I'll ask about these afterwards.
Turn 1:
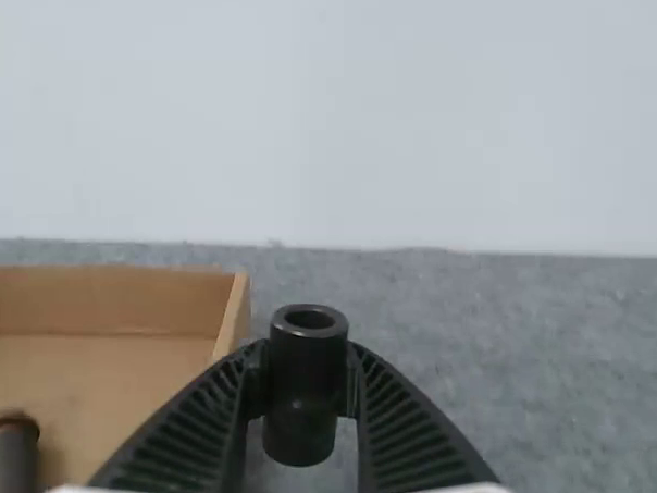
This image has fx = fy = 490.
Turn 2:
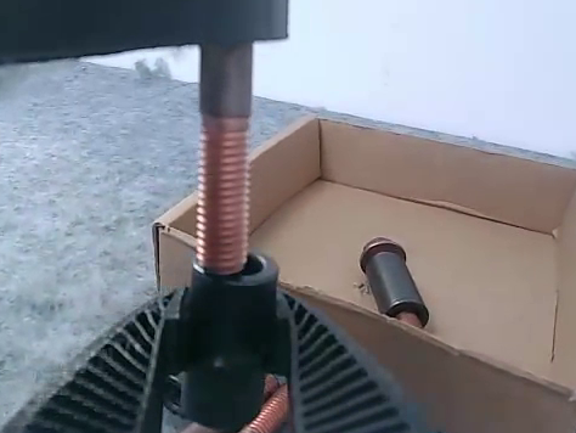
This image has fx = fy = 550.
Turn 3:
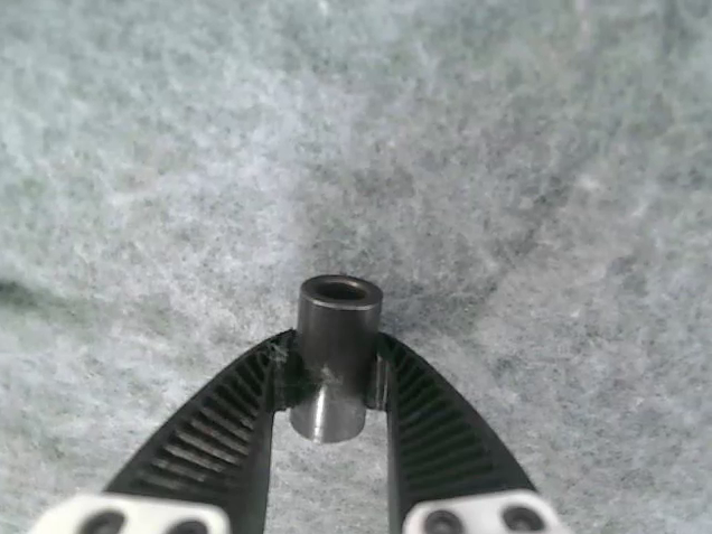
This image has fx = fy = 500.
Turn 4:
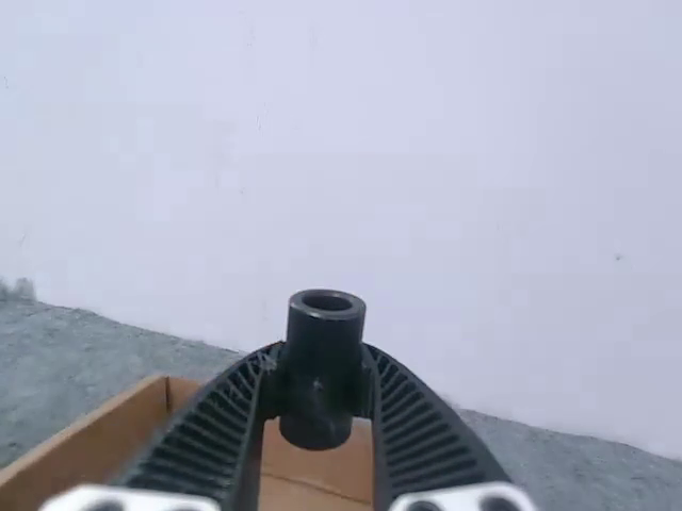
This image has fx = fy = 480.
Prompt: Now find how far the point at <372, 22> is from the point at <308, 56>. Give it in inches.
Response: 2

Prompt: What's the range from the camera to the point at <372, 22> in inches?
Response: 14

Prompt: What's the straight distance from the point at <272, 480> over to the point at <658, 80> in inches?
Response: 14

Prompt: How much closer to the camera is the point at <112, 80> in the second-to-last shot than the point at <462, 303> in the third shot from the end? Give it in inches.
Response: 6

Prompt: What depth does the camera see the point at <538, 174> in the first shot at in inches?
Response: 16

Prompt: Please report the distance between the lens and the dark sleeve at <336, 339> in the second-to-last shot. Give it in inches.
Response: 4

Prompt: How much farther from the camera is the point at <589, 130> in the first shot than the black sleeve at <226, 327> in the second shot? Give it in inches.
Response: 11

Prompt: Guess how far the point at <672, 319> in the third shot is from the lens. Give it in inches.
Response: 5

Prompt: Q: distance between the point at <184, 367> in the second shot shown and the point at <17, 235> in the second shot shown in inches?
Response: 7

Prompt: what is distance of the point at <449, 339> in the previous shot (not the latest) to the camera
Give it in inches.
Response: 5

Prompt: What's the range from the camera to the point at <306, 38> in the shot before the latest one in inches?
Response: 4

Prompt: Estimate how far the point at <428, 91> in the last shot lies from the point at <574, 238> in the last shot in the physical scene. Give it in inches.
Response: 6

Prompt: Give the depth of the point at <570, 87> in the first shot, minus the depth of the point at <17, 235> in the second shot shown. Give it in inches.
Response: 4

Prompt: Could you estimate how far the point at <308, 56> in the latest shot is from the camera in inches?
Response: 15

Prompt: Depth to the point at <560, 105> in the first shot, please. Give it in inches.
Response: 15

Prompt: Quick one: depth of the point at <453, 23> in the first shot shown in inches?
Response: 14

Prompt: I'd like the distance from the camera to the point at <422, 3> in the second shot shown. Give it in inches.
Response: 15

